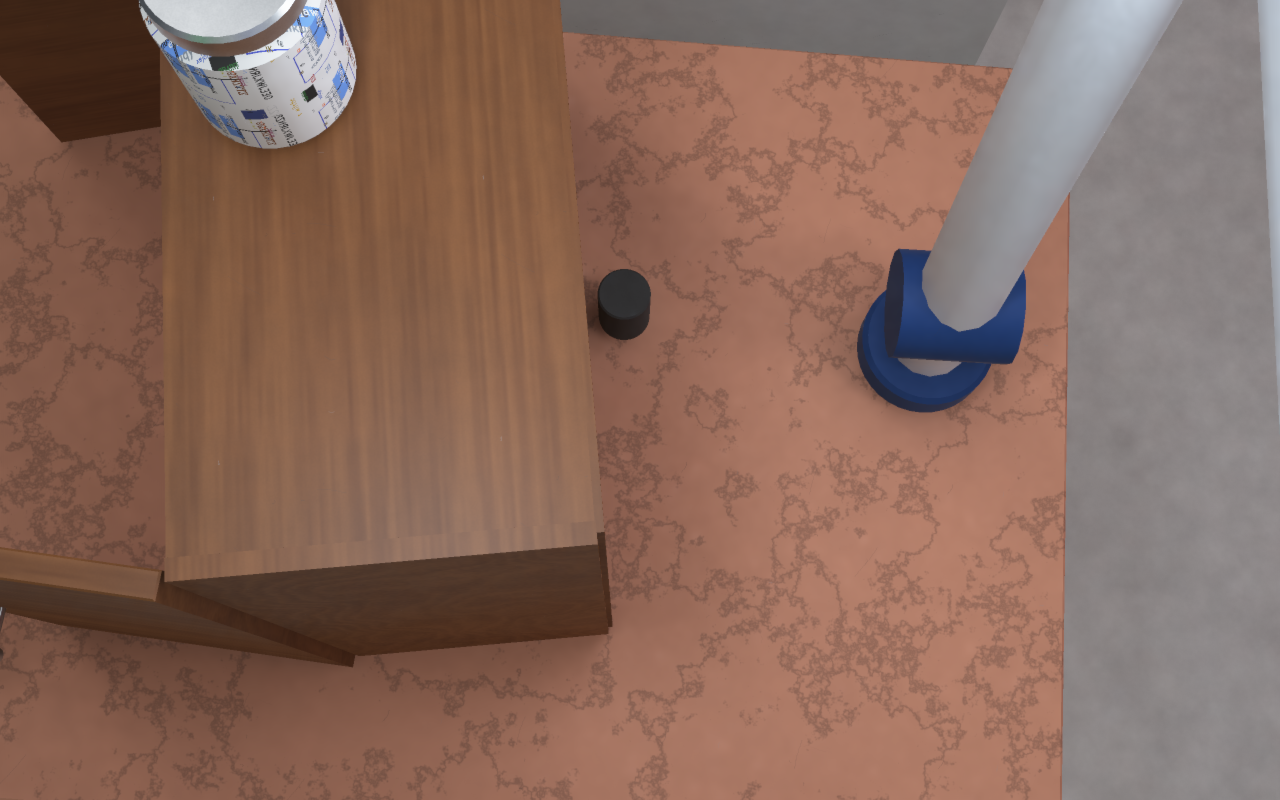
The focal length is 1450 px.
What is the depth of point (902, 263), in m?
1.02
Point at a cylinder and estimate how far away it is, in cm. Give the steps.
Pixel: (624, 304)
Endpoints: (598, 304), (649, 304)
Size in the image = 649 − 598 = 51 px
Physical size ≈ 3.9 cm
Depth = focal length × physical size ÷ size in the image = 1450 × 3.9 ÷ 51 = 110.9 cm
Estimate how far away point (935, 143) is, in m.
1.21
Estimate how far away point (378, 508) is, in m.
0.64
